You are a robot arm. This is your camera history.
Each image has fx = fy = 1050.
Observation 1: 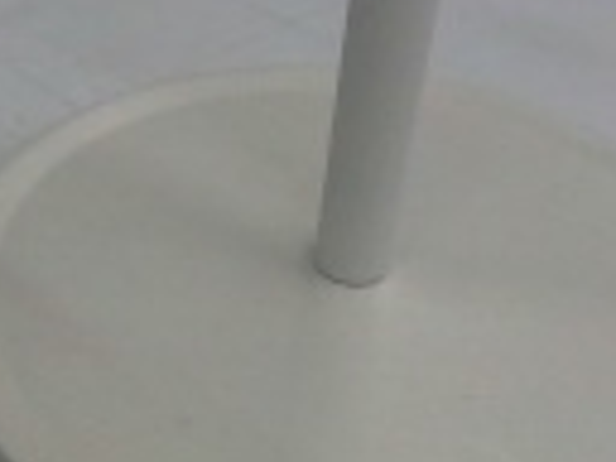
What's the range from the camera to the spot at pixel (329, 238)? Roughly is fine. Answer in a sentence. The camera sees the spot at pixel (329, 238) at a depth of 26 cm.
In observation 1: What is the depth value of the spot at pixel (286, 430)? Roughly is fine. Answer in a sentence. The spot at pixel (286, 430) appears at a camera distance of 22 cm.
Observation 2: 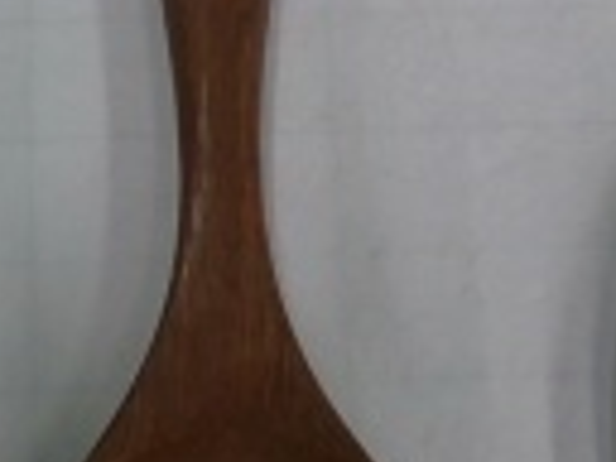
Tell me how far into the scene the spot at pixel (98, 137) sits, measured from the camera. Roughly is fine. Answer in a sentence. The camera's distance to the spot at pixel (98, 137) comes out to 16 cm.
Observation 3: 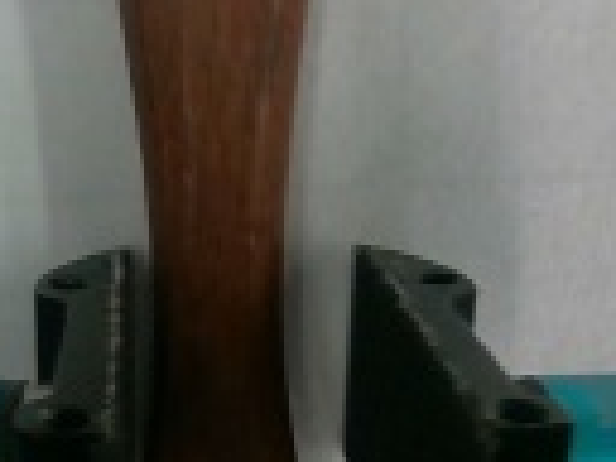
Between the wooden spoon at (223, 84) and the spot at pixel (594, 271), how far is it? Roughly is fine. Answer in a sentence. The vector from the spot at pixel (594, 271) to the wooden spoon at (223, 84) has a length of 5 cm.
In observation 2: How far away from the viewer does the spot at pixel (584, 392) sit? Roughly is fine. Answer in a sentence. The spot at pixel (584, 392) has a depth from the camera of 16 cm.
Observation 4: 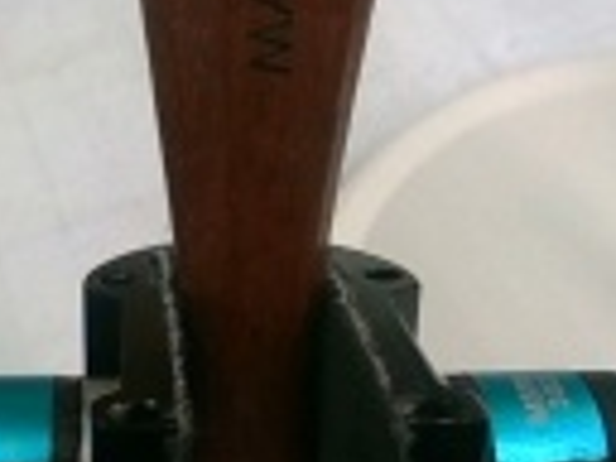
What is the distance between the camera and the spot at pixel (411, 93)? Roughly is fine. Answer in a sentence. The z-distance from the camera to the spot at pixel (411, 93) is 36 cm.
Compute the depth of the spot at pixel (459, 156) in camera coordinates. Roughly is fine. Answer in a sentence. From the look of it, the spot at pixel (459, 156) is 32 cm from the camera.
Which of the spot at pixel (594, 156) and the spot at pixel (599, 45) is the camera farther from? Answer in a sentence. Comparing the spot at pixel (594, 156) with the spot at pixel (599, 45), the object at greater depth is the spot at pixel (599, 45).
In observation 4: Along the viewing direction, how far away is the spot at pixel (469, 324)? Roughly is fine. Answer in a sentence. The distance between the lens and the spot at pixel (469, 324) is 28 cm.
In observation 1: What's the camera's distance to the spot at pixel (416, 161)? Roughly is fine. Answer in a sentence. The camera sees the spot at pixel (416, 161) at a depth of 31 cm.
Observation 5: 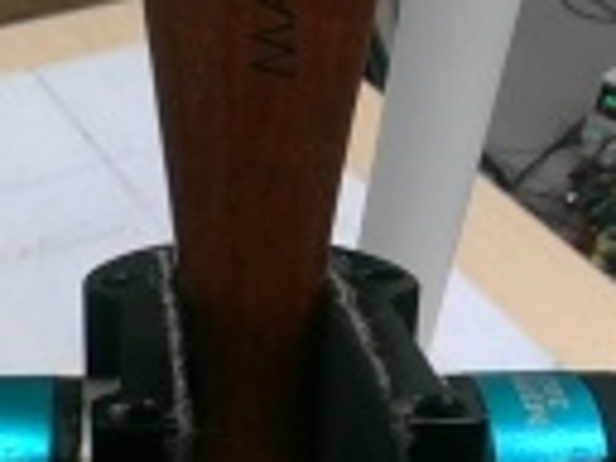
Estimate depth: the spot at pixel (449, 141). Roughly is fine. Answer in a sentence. The spot at pixel (449, 141) lies at roughly 40 cm from the camera.
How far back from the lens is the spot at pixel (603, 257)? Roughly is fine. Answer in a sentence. The range from the camera to the spot at pixel (603, 257) is 172 cm.
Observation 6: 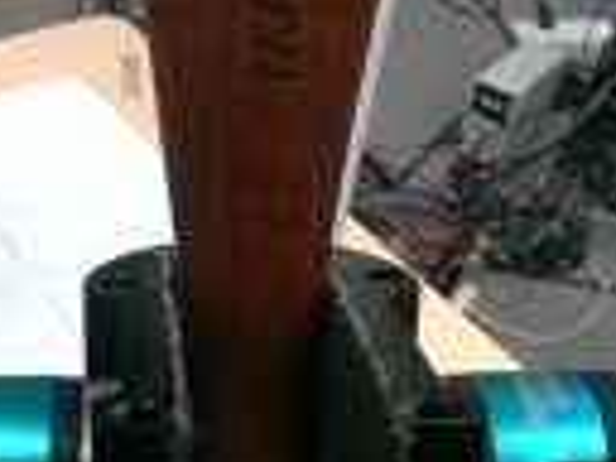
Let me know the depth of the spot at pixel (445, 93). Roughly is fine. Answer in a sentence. The camera is separated from the spot at pixel (445, 93) by 215 cm.
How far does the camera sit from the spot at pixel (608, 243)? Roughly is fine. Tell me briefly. The spot at pixel (608, 243) sits 186 cm from the camera.
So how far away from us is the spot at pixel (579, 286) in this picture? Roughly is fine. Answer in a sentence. The z-distance from the camera to the spot at pixel (579, 286) is 176 cm.
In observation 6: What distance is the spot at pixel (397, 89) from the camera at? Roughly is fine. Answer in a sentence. The spot at pixel (397, 89) lies at roughly 214 cm from the camera.
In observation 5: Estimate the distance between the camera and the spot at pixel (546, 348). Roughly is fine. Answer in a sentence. Measured from the camera, the spot at pixel (546, 348) is 56 cm away.
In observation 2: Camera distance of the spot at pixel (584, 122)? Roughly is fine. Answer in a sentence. Seen from the camera, the spot at pixel (584, 122) lies at a depth of 17 cm.
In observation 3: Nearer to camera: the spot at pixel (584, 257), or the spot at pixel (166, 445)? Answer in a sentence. In the comparison between the spot at pixel (584, 257) and the spot at pixel (166, 445), the closer to the camera is the spot at pixel (166, 445).
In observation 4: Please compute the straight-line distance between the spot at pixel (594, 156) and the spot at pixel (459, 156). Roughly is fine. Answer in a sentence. The direct distance between the spot at pixel (594, 156) and the spot at pixel (459, 156) works out to 4 cm.
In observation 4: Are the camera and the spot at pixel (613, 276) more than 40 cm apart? No.
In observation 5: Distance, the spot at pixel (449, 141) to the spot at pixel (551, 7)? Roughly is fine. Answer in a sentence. Between the spot at pixel (449, 141) and the spot at pixel (551, 7), the distance is 211 cm.
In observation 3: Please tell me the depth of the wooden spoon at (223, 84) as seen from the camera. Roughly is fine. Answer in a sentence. In camera coordinates, the wooden spoon at (223, 84) has a depth of 9 cm.
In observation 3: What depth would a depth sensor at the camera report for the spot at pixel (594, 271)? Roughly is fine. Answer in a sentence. The spot at pixel (594, 271) is at a depth of 11 cm.
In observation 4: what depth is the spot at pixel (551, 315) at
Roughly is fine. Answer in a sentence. The estimated depth of the spot at pixel (551, 315) from the camera is 28 cm.
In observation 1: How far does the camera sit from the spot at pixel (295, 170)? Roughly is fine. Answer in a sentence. Measured from the camera, the spot at pixel (295, 170) is 30 cm away.
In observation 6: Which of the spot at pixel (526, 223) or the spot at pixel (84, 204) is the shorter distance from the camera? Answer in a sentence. Between the spot at pixel (526, 223) and the spot at pixel (84, 204), the lens is nearest to the spot at pixel (84, 204).
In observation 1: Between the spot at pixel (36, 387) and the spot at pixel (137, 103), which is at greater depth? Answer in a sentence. Between the spot at pixel (137, 103) and the spot at pixel (36, 387), the one that lies farther from the camera is the spot at pixel (137, 103).
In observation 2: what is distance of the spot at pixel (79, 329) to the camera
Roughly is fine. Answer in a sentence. In camera coordinates, the spot at pixel (79, 329) has a depth of 15 cm.
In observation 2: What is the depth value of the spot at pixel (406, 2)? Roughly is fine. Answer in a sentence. From the lens, the spot at pixel (406, 2) is about 17 cm away.
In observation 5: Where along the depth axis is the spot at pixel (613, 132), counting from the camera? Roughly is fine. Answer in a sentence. Relative to the camera, the spot at pixel (613, 132) sits at a depth of 186 cm.
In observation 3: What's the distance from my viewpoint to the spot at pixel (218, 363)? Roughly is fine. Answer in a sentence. From the look of it, the spot at pixel (218, 363) is 8 cm from the camera.
